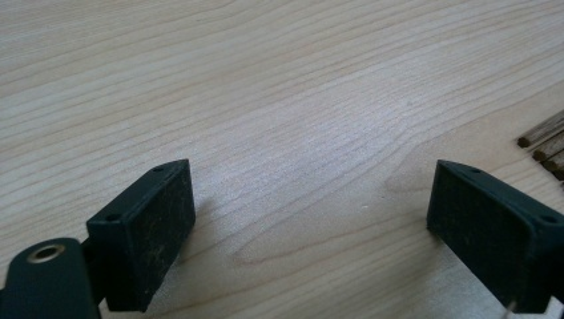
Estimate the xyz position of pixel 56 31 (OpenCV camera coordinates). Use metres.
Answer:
(-0.115, -0.066, 0.147)

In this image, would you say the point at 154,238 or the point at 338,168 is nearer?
the point at 154,238

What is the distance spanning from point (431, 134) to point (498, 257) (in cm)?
6.2

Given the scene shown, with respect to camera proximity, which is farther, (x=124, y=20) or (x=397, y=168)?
(x=124, y=20)

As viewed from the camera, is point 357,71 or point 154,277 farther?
point 357,71

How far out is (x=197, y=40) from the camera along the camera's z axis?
0.470ft

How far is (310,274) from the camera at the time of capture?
9.2cm

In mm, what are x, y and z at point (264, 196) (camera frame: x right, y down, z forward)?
(-6, 13, 105)

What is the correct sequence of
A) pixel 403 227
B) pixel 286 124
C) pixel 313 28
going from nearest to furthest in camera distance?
pixel 403 227 < pixel 286 124 < pixel 313 28

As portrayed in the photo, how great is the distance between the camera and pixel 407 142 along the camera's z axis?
0.115m

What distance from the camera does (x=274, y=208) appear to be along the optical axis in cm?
10.3

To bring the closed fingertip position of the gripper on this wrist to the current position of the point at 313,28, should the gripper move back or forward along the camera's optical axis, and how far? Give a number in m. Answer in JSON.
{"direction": "forward", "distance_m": 0.034}

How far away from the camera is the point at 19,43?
0.467ft

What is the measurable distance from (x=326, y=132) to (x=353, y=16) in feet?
0.247

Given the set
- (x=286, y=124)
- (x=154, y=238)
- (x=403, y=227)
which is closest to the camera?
(x=154, y=238)

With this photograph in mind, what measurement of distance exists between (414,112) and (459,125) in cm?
1.9

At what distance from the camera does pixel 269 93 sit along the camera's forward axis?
12.7 cm

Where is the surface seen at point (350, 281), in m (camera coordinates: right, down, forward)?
(0.022, 0.039, 0.091)

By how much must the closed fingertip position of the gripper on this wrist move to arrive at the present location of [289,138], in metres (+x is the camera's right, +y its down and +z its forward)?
(-0.007, -0.015, 0.003)

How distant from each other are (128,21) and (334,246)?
151 mm

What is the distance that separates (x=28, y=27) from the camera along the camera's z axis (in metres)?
0.148

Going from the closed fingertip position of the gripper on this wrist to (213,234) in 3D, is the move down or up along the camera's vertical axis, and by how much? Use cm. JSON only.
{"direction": "down", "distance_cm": 1.9}

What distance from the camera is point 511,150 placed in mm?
112

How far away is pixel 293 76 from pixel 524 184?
0.100m

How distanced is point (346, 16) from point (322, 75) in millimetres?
44

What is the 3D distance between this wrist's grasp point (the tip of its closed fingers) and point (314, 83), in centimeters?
4.4

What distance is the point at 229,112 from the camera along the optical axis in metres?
0.122
